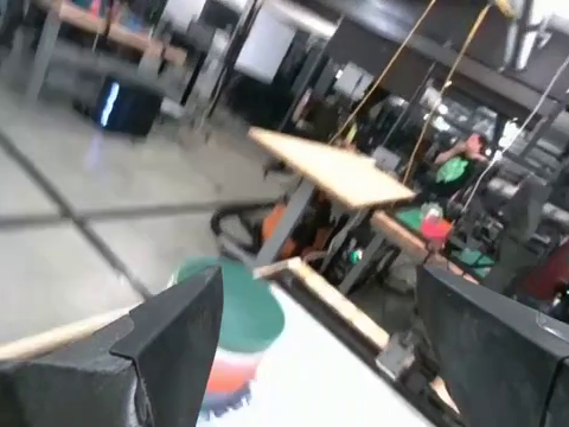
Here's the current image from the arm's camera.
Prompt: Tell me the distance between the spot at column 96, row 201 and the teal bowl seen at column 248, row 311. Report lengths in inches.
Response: Looks like 82.9 inches.

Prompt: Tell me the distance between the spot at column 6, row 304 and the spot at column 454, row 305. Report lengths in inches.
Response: Looks like 67.7 inches.

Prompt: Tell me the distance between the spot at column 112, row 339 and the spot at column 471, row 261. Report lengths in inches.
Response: Looks like 83.3 inches.

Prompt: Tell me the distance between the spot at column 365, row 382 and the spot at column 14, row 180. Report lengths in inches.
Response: Looks like 83.8 inches.

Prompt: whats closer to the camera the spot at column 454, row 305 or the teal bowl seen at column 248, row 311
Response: The spot at column 454, row 305 is nearer the lens.

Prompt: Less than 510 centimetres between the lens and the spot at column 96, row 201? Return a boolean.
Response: True

